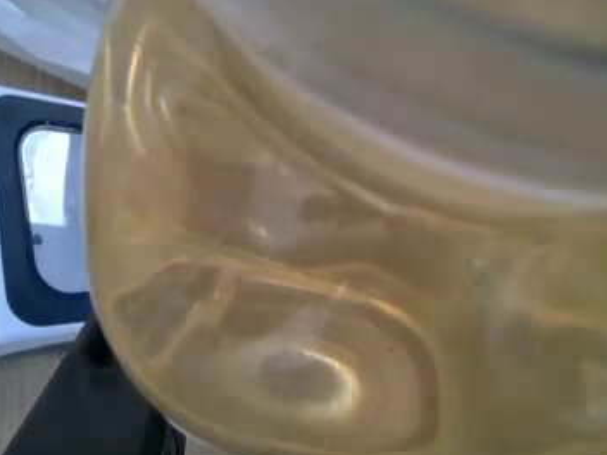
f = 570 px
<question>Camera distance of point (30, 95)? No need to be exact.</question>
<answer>~9 inches</answer>
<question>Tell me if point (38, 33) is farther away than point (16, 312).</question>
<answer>Yes</answer>
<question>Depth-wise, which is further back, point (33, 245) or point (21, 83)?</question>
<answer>Point (21, 83)</answer>
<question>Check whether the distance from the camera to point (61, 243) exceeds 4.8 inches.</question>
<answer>Yes</answer>
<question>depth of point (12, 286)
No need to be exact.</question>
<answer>~7 inches</answer>
